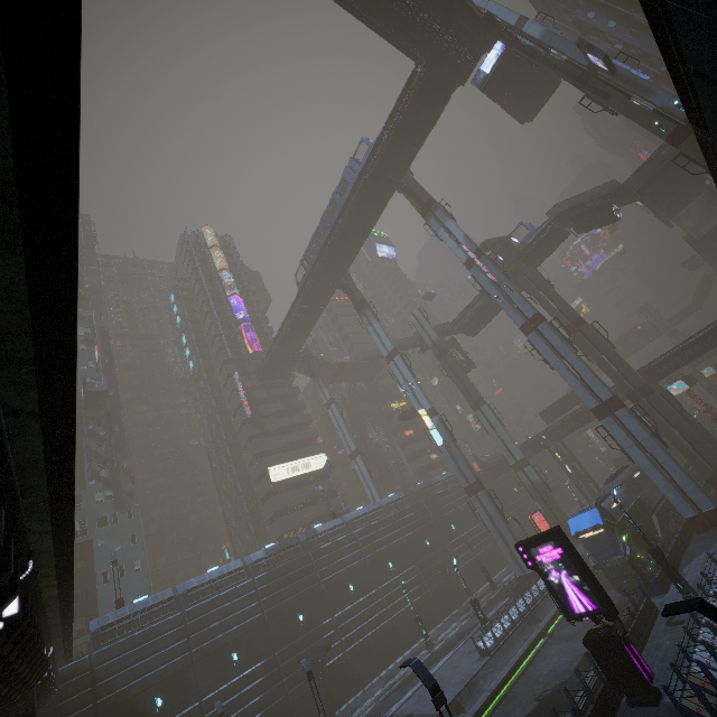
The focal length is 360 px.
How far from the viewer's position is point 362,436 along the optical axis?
67812 mm

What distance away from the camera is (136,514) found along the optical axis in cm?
4369

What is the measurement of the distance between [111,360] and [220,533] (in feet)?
126

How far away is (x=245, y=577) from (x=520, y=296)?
3623 cm

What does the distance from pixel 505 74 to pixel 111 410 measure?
62.9 metres

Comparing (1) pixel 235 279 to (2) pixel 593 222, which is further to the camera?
(1) pixel 235 279

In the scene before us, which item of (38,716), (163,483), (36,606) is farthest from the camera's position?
(163,483)

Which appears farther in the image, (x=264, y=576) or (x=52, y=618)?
(x=264, y=576)

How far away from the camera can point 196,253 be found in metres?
72.8

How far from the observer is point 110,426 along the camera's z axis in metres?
46.4

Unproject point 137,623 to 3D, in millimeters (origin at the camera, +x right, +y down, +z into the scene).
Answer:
(-17011, 20370, 27562)

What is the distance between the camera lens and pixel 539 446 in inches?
1967

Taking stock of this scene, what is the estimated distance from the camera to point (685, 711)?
10.9 metres

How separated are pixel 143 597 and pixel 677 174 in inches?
2588

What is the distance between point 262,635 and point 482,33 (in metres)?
56.2

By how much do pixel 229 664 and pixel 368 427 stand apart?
4285cm

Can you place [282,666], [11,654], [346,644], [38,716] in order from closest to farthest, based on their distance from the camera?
[11,654] → [38,716] → [282,666] → [346,644]

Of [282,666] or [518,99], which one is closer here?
[282,666]

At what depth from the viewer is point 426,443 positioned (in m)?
70.8

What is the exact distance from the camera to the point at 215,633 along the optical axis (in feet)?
95.5

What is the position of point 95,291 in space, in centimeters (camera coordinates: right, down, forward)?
(-4493, -1140, 6131)

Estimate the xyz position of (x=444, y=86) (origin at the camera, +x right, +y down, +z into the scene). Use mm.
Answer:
(8360, -26500, 34969)

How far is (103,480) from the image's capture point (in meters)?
44.3
